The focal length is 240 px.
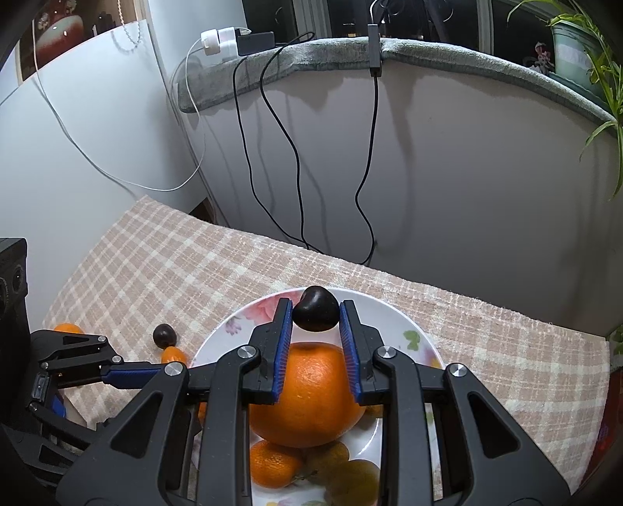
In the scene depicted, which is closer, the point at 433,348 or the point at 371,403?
the point at 371,403

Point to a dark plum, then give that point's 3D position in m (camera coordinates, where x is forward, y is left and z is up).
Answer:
(316,314), at (0.113, -0.002, -0.034)

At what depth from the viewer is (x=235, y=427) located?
0.151ft

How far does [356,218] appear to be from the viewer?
424 millimetres

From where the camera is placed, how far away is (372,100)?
257mm

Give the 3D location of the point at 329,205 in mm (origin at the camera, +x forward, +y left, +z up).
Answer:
(433, -30, 74)

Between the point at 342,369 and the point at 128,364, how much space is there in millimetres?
133

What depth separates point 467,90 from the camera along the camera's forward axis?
0.606ft

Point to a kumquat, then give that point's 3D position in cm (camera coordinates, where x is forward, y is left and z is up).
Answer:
(173, 354), at (16.5, 12.0, -9.4)

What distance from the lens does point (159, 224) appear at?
0.325m

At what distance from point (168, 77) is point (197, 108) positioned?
0.137 metres

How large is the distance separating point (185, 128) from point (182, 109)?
0.241ft

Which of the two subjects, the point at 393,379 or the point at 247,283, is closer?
the point at 393,379

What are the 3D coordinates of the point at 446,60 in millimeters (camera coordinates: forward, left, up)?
(171, -144, 200)

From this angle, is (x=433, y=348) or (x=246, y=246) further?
(x=246, y=246)

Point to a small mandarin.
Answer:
(273, 463)

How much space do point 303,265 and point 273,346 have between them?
0.499 ft

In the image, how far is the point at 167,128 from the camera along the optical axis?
42.0 cm

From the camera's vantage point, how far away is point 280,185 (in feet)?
1.488

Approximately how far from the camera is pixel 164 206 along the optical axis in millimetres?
362

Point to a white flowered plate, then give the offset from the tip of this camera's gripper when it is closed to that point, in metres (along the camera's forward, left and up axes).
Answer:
(389, 315), offset (0.024, -0.051, -0.011)
